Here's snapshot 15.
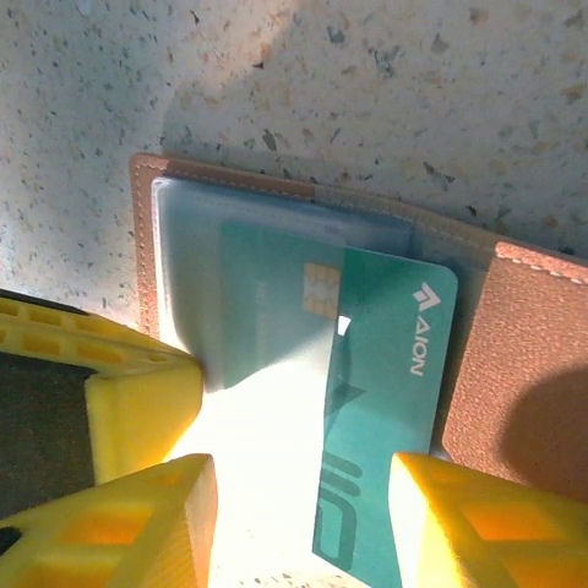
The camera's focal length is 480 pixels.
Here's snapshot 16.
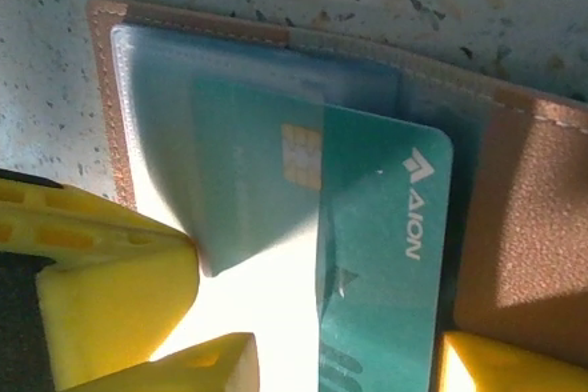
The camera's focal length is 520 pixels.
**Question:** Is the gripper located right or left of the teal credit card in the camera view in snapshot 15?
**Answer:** Left.

